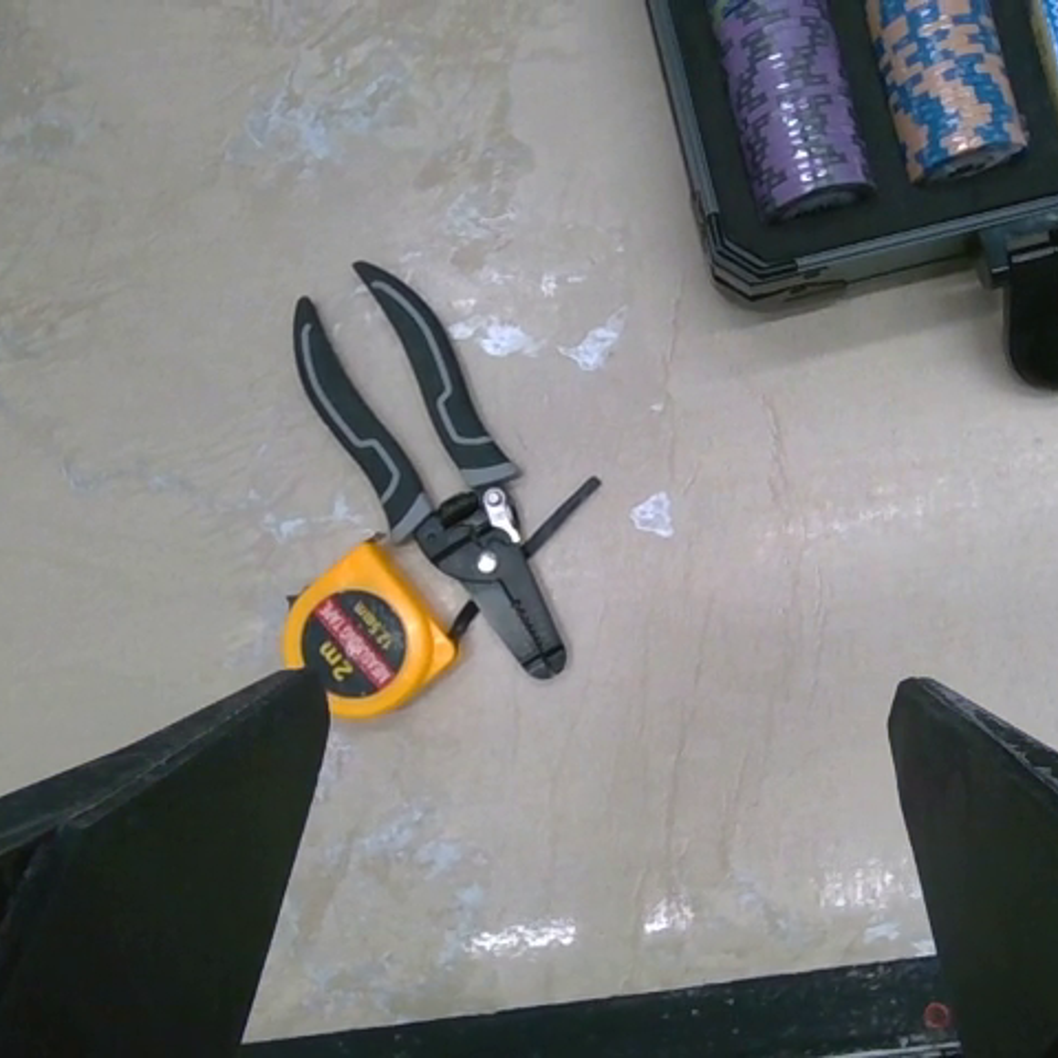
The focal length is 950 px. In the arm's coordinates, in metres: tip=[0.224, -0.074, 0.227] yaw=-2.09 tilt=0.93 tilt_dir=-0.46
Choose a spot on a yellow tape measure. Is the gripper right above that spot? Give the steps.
Yellow tape measure: pixel (364, 638)
Spot straight below the gripper: (670, 645)
Gap right in the image ≈ -0.112 m
Gap up in the image ≈ 0.001 m
Image right, in the arm's axes = (cos(yaw), sin(yaw)) = (cos(-2.09), sin(-2.09)) = (-0.496, -0.868)
Image up, in the arm's axes = (-sin(yaw), cos(yaw)) = (0.868, -0.496)
Move = gap right · image right + gap up · image up = -0.112 · (-0.496, -0.868) + 0.001 · (0.868, -0.496) = (0.056, 0.097) m
New position = tip + move = (0.224, -0.074) + (0.056, 0.097) = (0.280, 0.023) m
Distance to move = √(0.056² + 0.097²) = 0.112 m
Lined up (within 0.02 m)? 0.112 ≥ 0.02, so no
